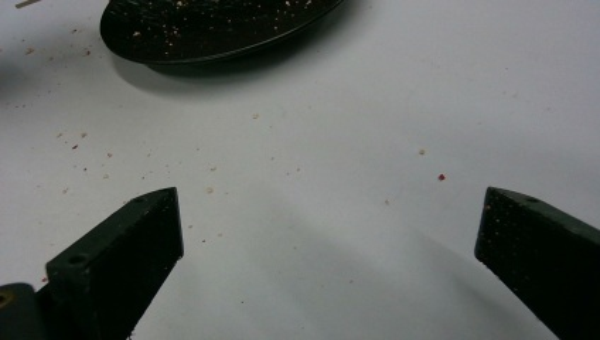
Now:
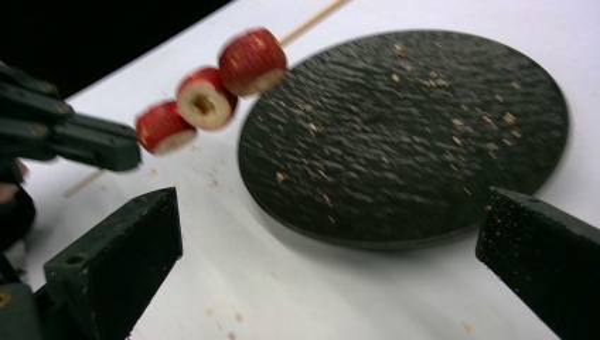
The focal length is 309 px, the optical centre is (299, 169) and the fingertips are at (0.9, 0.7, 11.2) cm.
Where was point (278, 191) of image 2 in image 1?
[132, 42]
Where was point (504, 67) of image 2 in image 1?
out of view
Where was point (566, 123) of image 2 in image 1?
out of view
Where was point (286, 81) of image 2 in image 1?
out of view
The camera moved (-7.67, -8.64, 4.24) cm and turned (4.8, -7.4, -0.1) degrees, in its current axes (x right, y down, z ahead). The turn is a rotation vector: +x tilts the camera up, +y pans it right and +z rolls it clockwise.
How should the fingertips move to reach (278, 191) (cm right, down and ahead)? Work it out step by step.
Match in image 1: (132, 42)
Lens distortion: small
Without the rotation = (132, 42) rotated by (-4.8, 7.4, 0.1) degrees = (185, 77)
Disparity in y = 77 − 191 = -114 px
Pixels from centre = 77 − 169 = -92 px
Depth = (focal length × move down − pixels from centre × move ahead) / disparity = (309 × (-8.64) − (-92) × 4.24) / (-114) = (-2669.76 − (-390.08)) / (-114) = -2279.68 / (-114) = 20.0 cm
Right of the camera = (x − centre x) × depth / focal length = (278 − 299) × 20.0 / 309 = -1.4 cm
Down from the camera = (y − centre y) × depth / focal length = (191 − 169) × 20.0 / 309 = 1.4 cm
From the fingertips = (right, down, depth) − fingertips = (-1.4, 1.4, 20.0) − (0.9, 0.7, 11.2) = (-2.3, 0.7, 8.8) cm
Is that point where the fingertips would close? no
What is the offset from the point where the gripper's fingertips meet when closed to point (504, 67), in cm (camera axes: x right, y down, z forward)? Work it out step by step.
Match in image 1: out of view, so can't triangulate
Depth by eye ≈ 20.9 cm
Right of the camera ≈ 14.0 cm
Down from the camera ≈ -7.0 cm
From the fingertips = (right, down, depth) − fingertips = (14.0, -7.0, 20.9) − (0.9, 0.7, 11.2) = (13.1, -7.7, 9.7) cm
Is that point where the fingertips would close? no
